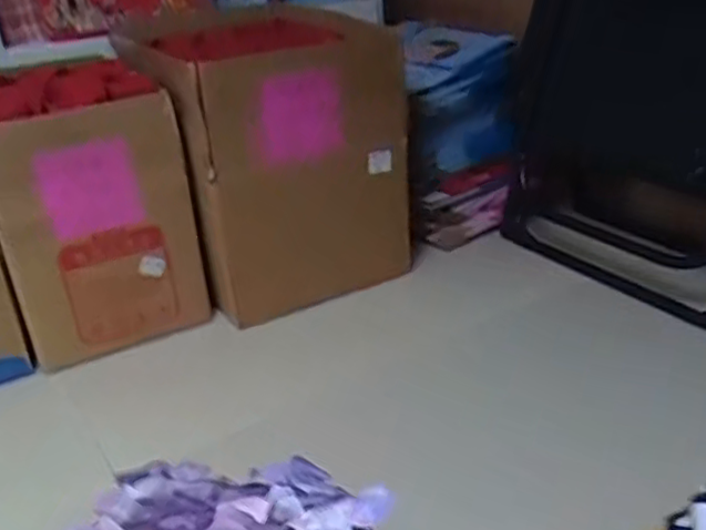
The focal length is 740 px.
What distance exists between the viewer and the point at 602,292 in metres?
1.526

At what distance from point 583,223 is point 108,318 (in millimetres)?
1044

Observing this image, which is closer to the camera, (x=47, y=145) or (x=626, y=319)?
(x=47, y=145)

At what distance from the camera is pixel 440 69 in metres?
1.385

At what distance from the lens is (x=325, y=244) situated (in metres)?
1.686

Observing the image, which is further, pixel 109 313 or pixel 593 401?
pixel 593 401

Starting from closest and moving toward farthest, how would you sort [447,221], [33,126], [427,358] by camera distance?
[33,126] → [427,358] → [447,221]

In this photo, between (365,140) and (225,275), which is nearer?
(365,140)

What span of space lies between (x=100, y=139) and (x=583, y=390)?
113.8cm

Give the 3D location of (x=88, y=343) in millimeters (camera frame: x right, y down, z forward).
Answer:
(-493, 145, 1392)

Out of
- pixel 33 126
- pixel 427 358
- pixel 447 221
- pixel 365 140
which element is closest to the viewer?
pixel 33 126

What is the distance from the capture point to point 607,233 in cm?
157.1

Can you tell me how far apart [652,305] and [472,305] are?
36.6 cm

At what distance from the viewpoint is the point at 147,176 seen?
1.302 metres

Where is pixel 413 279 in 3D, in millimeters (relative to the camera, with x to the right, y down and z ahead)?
(125, 31, 1512)

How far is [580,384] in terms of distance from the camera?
164.3 cm

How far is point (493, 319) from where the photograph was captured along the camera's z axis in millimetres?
1587

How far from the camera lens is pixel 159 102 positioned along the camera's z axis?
1261mm

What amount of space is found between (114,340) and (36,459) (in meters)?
0.255

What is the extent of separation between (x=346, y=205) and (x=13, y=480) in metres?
0.825

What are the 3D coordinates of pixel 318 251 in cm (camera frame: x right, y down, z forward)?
(-7.8, -3.2, 169.6)

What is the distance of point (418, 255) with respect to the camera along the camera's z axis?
6.022 feet

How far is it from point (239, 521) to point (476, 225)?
4.178 ft
